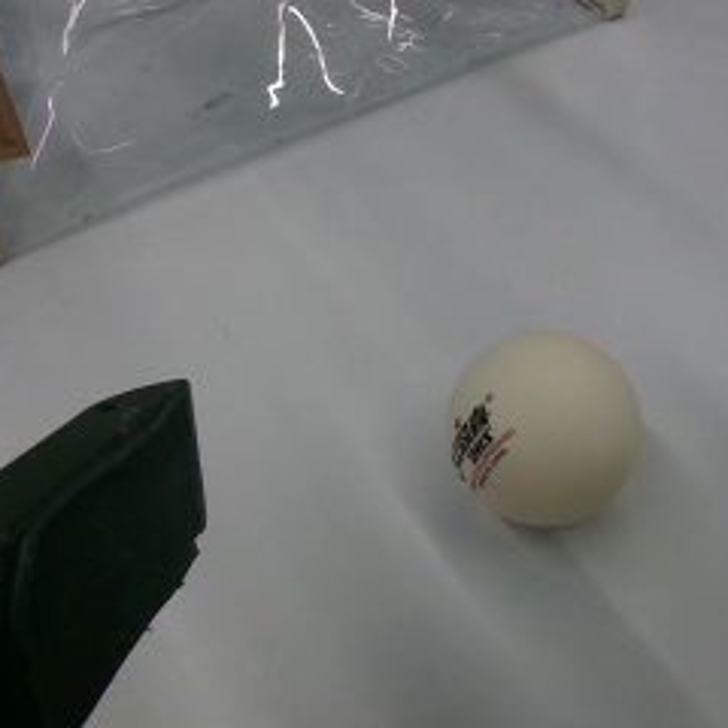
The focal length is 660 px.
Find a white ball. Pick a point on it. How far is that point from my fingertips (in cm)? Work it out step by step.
Where the fingertips would meet: pixel (515, 401), depth ≈ 11.2 cm
White ball: pixel (547, 417), depth ≈ 11.9 cm
Ahead = object depth - fingertip depth = 11.9 - 11.2 = 0.7 cm
Right of the fingertips ≈ 0.6 cm
Down from the fingertips ≈ 0.3 cm
Distance = √(ahead² + right² + down²) = √(0.7² + 0.6² + 0.3²) = 1.0 cm
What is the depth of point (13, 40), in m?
0.252
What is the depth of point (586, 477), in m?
0.123
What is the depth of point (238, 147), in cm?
21.7
